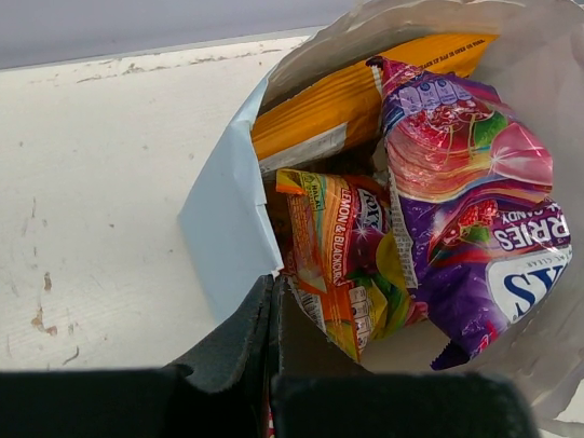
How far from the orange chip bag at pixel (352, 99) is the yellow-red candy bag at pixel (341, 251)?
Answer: 2.9 inches
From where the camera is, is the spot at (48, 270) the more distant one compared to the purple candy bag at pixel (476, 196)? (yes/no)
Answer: yes
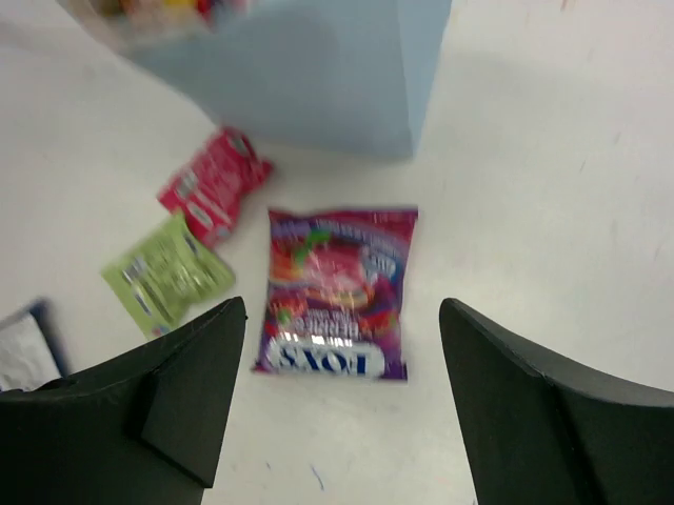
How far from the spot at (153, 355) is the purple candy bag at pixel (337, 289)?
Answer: 10.2 inches
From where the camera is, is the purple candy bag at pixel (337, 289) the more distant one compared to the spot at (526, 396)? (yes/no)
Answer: yes
